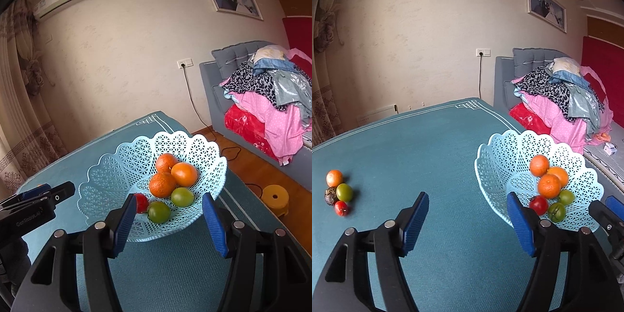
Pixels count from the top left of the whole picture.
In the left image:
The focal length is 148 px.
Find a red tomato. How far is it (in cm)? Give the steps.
Position in the image: (142, 203)
Edges: (140, 192), (143, 212)
Size in the image = √((143 - 140)² + (212 - 192)²) = 20 px
Physical size ≈ 2.7 cm
Depth = focal length × physical size / size in the image = 148 × 2.7 / 20 = 20.0 cm
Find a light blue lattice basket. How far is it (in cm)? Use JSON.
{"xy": [113, 173], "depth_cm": 25.4}
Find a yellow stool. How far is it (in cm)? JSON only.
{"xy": [275, 198], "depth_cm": 69.5}
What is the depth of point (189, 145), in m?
0.26
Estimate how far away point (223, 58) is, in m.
1.22
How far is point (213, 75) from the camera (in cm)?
139.0
